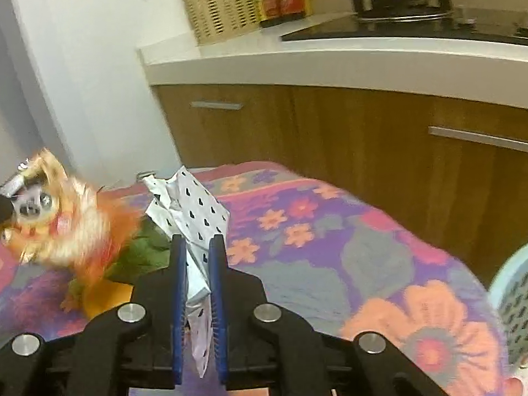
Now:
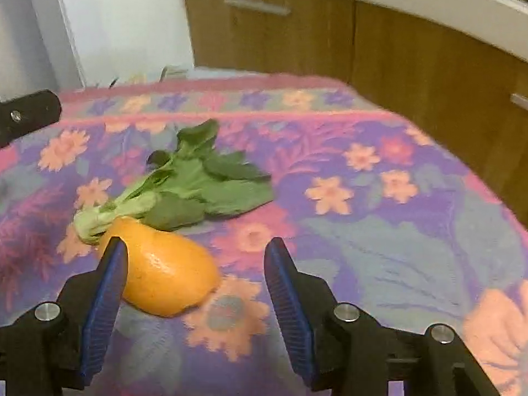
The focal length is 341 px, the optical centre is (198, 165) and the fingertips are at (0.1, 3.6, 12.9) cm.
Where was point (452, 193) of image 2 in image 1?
[344, 231]
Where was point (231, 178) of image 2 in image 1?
[168, 249]
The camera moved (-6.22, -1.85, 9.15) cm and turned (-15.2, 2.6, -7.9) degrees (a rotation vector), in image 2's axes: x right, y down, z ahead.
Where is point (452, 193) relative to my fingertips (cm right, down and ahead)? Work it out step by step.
Match in image 1: (344, 231)
Lens distortion: too large to triangulate
Estimated depth ≈ 17.9 cm
Right of the camera ≈ 16.8 cm
Down from the camera ≈ 1.9 cm
Offset = (right, down, depth) - fingertips = (16.8, 1.9, 17.9) - (0.1, 3.6, 12.9) = (16.7, -1.7, 5.0) cm
If I closed now, would that point be between the fingertips? no
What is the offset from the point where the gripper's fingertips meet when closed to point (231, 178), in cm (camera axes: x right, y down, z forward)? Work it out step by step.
Match in image 1: (168, 249)
Lens distortion: small
Without the rotation = (168, 249) rotated by (15.2, -2.6, 7.9) degrees = (148, 152)
Parallax in x = 148 - 231 = -83 px
Pixels from centre = 148 - 198 = -50 px
Depth = (focal length · move right - pixels from centre · move ahead) / parallax = (341 · (-6.22) - (-50) · 9.15) / (-83) = (-2121.02 - (-457.5)) / (-83) = -1663.52 / (-83) = 20.0 cm
Right of the camera = (x - centre x) · depth / focal length = (231 - 198) · 20.0 / 341 = 1.9 cm
Down from the camera = (y - centre y) · depth / focal length = (178 - 165) · 20.0 / 341 = 0.8 cm
Offset = (right, down, depth) - fingertips = (1.9, 0.8, 20.0) - (0.1, 3.6, 12.9) = (1.8, -2.8, 7.1) cm
If I closed now, would that point be between the fingertips? no
